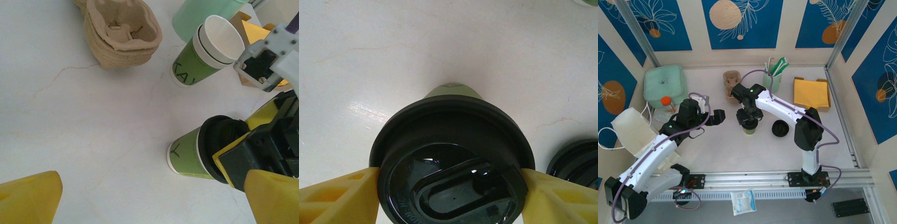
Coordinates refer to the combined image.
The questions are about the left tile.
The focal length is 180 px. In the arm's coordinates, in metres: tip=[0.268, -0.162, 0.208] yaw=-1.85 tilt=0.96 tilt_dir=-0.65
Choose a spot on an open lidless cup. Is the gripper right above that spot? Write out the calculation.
Open lidless cup: pixel (208, 52)
Where the gripper would land: (89, 188)
Gap right in the picture: about 0.141 m
Gap up in the picture: about 0.198 m
Picture right, in the arm's axes = (cos(yaw), sin(yaw)) = (cos(-1.85), sin(-1.85)) = (-0.276, -0.961)
Picture up, in the arm's axes = (-sin(yaw), cos(yaw)) = (0.961, -0.276)
Move = gap right * picture right + gap up * picture up = 0.141 * (-0.276, -0.961) + 0.198 * (0.961, -0.276) = (0.151, -0.190) m
Target = tip + move = (0.268, -0.162) + (0.151, -0.190) = (0.419, -0.352) m
Distance to move = sqrt(0.151^2 + (-0.190)^2) = 0.243 m
Lined up (within 0.02 m)? 0.243 >= 0.02, so no
